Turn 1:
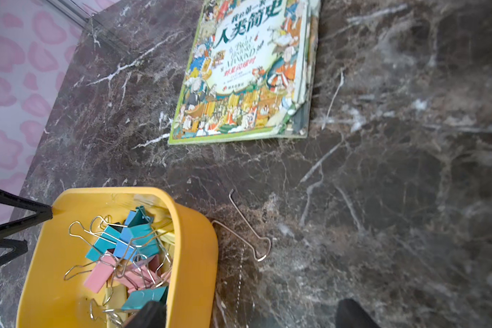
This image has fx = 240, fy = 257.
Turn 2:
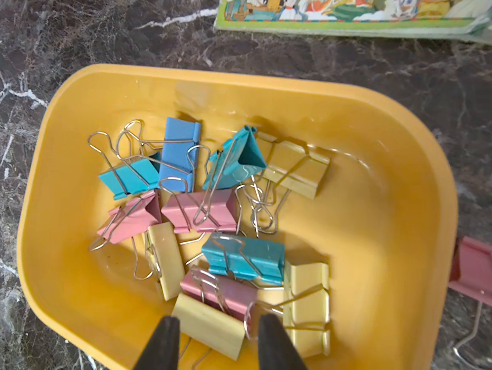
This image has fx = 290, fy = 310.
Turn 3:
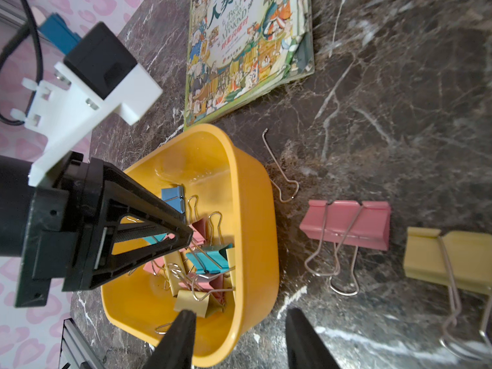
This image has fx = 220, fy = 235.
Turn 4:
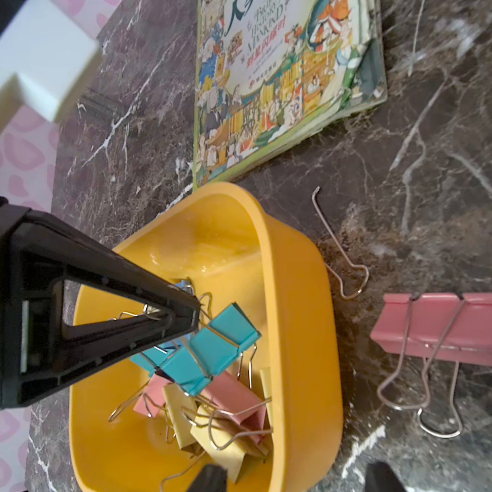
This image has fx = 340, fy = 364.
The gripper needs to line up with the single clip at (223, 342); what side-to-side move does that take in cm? 4.1 centimetres left
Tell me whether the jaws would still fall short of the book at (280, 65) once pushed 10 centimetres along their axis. yes
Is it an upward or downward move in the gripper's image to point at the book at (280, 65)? up
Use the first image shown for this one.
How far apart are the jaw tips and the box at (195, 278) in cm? 10.4 centimetres
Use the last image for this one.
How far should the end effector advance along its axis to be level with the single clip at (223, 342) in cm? 10.6 centimetres
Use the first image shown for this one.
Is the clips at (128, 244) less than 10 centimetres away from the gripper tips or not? no
